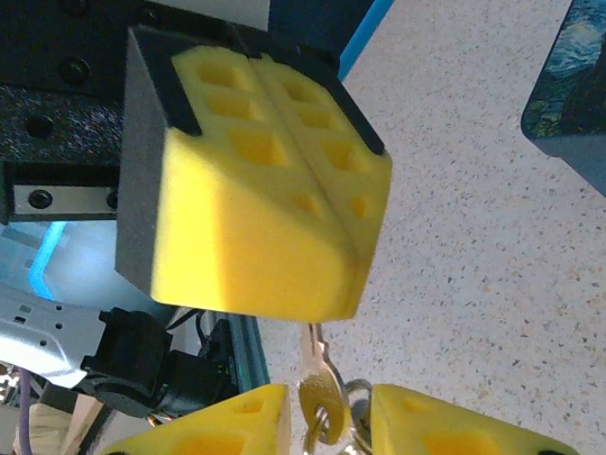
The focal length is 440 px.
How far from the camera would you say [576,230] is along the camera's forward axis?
21.8 centimetres

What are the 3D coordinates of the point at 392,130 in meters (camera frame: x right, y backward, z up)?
(0.086, -0.424, 0.093)

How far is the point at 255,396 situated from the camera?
0.08 metres

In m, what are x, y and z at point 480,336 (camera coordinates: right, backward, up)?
(0.100, -0.239, -0.061)

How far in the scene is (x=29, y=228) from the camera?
2.247 ft

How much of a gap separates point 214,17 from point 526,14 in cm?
29.7

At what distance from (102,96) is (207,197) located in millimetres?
60

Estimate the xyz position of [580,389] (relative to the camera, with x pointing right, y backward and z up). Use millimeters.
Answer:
(122, -184, -71)

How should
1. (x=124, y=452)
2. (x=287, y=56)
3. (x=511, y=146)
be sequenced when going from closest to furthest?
(x=124, y=452) → (x=287, y=56) → (x=511, y=146)

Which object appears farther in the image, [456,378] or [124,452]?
[456,378]

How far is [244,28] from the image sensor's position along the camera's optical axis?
11.7cm

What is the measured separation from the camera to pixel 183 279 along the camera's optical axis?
0.262 ft

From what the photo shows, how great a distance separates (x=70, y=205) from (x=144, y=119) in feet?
0.20

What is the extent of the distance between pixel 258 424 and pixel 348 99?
0.08 m

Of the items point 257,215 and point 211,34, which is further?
point 211,34

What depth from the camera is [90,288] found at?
75.0 cm

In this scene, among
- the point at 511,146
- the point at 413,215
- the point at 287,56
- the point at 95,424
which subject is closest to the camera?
the point at 287,56

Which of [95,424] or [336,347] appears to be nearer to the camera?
[336,347]

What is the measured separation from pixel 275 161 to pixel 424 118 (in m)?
0.33

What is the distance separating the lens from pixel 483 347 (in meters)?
0.23

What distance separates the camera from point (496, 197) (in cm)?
27.4

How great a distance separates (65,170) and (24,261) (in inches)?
27.15

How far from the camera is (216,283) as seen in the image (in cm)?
7.8
